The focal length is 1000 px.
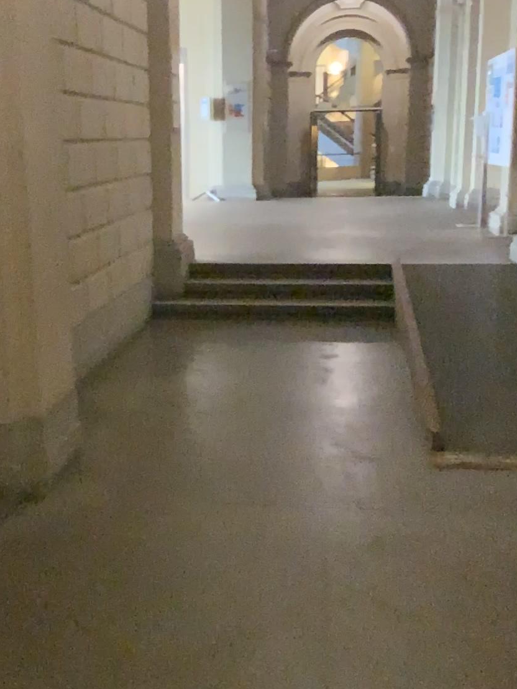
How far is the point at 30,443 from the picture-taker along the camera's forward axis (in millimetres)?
4179

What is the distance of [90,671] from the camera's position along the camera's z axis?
110 inches

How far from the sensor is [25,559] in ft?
11.6

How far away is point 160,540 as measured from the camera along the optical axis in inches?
148

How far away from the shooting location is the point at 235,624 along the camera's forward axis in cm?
309

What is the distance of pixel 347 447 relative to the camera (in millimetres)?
4874

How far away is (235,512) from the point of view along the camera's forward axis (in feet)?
13.3

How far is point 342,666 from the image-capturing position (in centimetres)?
285
